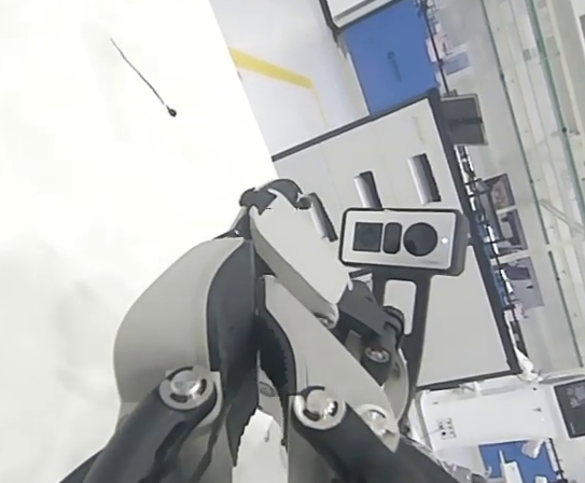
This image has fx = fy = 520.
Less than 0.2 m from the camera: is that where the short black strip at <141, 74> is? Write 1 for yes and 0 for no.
0
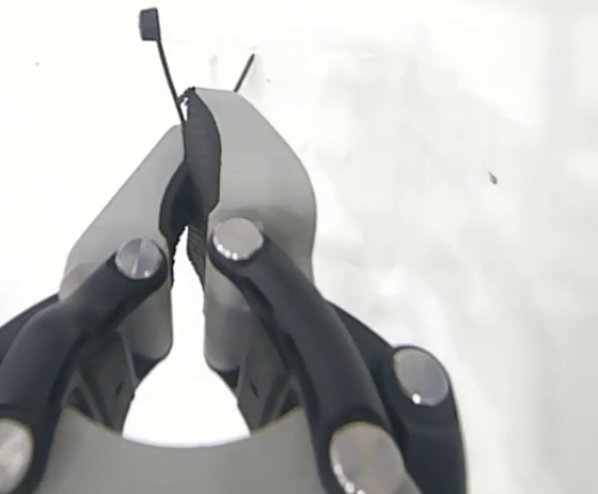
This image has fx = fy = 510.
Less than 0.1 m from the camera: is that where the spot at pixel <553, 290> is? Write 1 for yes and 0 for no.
0
